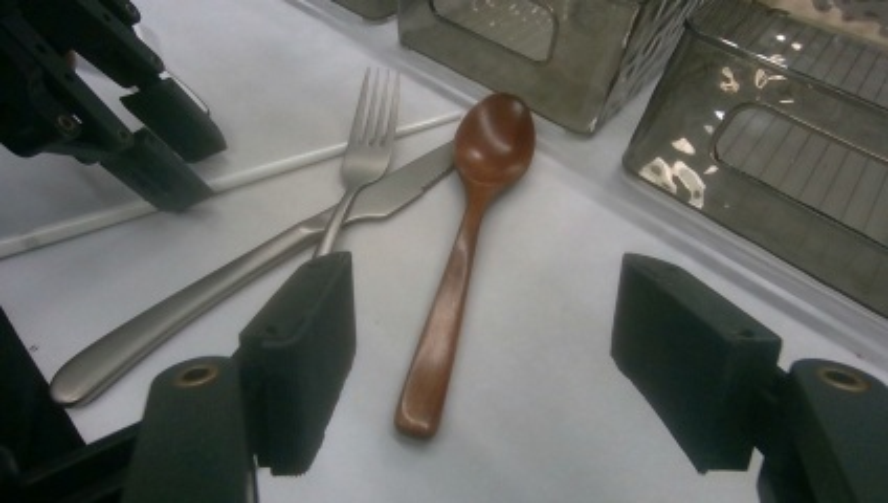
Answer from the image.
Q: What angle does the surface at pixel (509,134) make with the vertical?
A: 73°
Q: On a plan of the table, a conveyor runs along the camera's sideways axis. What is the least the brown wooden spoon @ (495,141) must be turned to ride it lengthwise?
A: 72°
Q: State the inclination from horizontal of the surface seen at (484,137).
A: 17°
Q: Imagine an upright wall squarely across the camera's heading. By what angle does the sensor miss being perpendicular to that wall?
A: 36°
